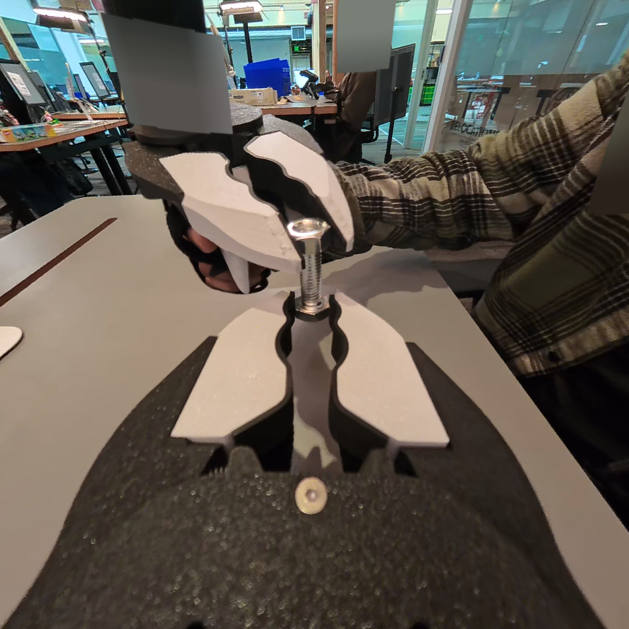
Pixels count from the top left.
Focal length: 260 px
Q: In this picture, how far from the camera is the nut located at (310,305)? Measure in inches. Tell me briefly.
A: The distance between the lens and the nut located at (310,305) is 4.8 in.
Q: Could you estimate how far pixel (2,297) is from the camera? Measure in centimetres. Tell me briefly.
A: Seen from the camera, pixel (2,297) lies at a depth of 35.7 cm.
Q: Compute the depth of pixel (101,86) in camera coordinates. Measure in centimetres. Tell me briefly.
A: The distance between the lens and pixel (101,86) is 305.2 cm.
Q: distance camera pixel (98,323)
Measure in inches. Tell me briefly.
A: The depth of pixel (98,323) is 12.2 in.
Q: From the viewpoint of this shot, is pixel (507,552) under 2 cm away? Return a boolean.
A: false
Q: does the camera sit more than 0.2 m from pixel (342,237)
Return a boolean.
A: false
